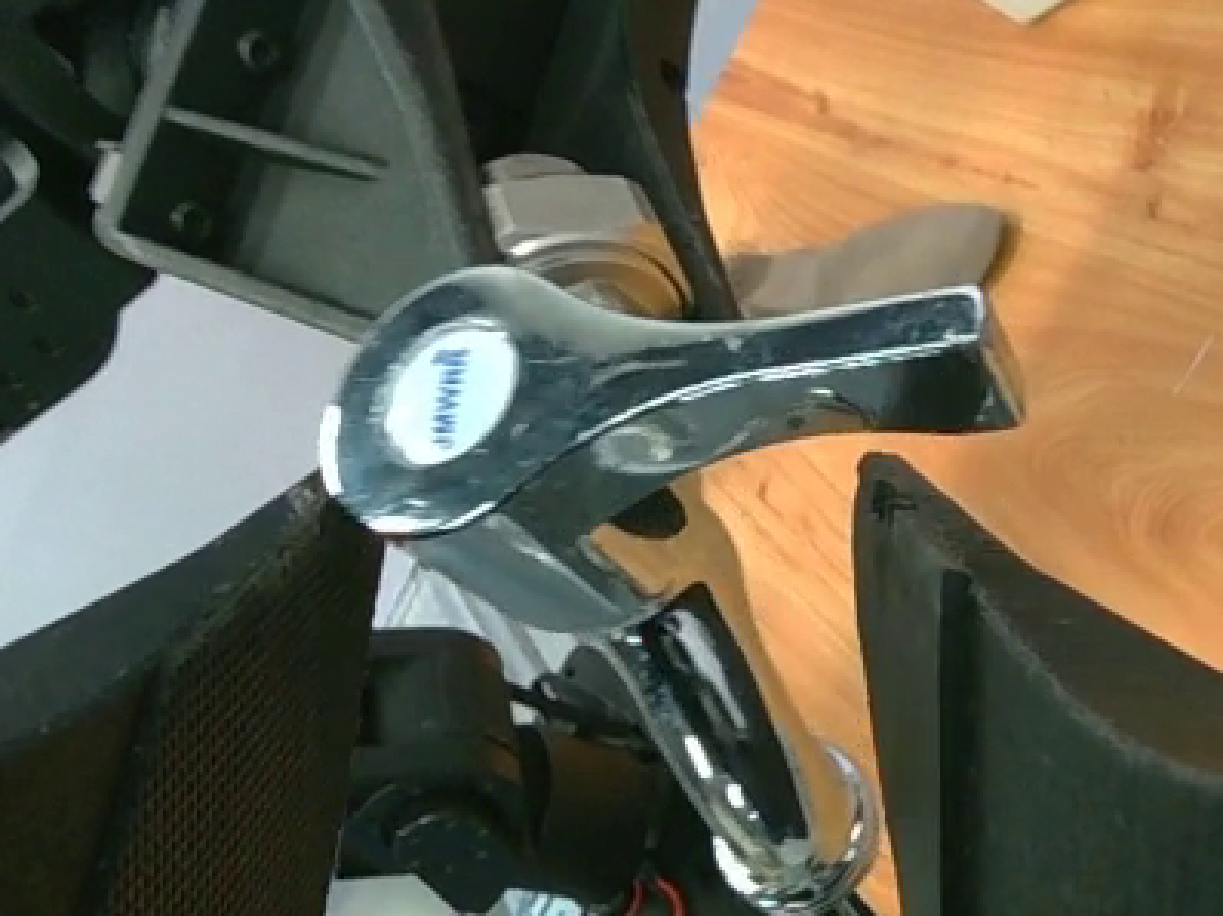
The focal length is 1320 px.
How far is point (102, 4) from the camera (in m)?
0.279
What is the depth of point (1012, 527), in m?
0.458
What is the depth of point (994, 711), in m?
0.088
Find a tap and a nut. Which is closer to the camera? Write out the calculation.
Tap: pixel (539, 410), depth ≈ 11.7 cm
Nut: pixel (576, 225), depth ≈ 17.9 cm
Comparison: 11.7 < 17.9
Closer: tap
